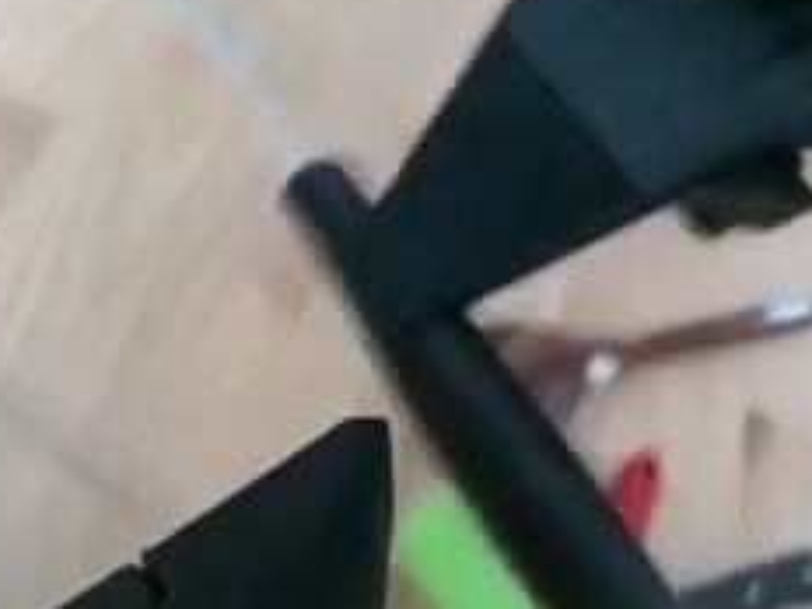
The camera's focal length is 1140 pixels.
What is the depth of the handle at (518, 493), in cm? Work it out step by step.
Physical size ≈ 1.3 cm
Opposite edges: (483, 519), (572, 456)
Apparent size = √((572 − 483)² + (519 − 456)²) = 109 px
Depth = focal length × physical size / apparent size = 1140 × 1.3 / 109 = 13.6 cm
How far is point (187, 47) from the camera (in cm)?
37.3
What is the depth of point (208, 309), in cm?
33.5
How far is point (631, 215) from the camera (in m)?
0.133
